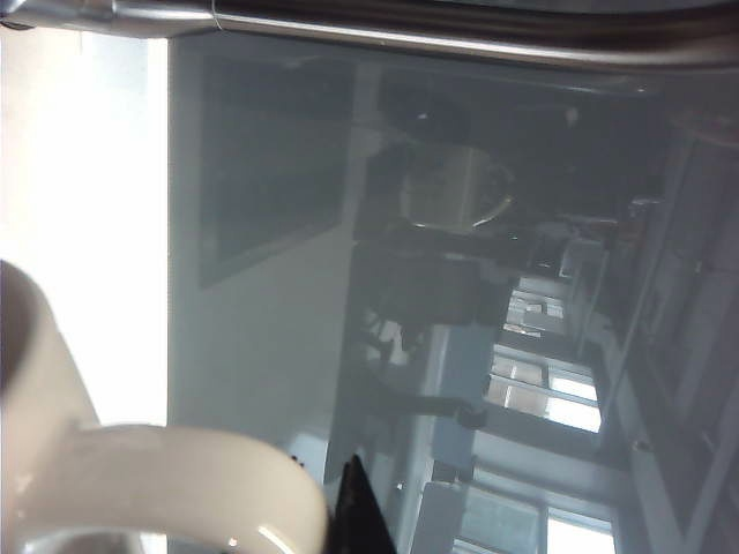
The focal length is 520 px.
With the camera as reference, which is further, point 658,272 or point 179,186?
point 179,186

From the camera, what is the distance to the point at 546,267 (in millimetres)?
326

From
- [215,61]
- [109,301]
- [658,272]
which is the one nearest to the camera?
[658,272]

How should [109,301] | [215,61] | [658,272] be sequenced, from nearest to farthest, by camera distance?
[658,272] < [215,61] < [109,301]

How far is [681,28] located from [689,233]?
138mm

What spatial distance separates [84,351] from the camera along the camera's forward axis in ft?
1.40

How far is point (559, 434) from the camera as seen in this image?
0.36 metres

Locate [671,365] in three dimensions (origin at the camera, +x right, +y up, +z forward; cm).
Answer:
(18.0, -5.5, 32.2)

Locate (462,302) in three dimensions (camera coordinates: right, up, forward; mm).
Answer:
(58, -18, 350)

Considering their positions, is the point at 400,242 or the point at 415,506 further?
the point at 415,506

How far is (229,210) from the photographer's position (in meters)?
0.38

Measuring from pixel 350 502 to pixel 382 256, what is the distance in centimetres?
27.9

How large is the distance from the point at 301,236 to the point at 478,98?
0.15 m

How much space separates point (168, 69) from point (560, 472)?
389 millimetres

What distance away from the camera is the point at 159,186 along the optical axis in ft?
1.25

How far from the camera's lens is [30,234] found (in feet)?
1.16

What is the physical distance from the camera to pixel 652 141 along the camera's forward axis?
288mm

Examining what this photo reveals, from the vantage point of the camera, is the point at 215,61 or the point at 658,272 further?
the point at 215,61

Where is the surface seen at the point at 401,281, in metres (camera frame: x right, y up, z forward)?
(0.017, -0.004, 0.358)

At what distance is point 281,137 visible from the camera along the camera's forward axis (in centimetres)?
35.0

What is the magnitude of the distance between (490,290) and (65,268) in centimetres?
30.7

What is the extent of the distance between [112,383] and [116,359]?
0.081ft

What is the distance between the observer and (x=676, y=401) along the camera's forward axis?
1.078 ft
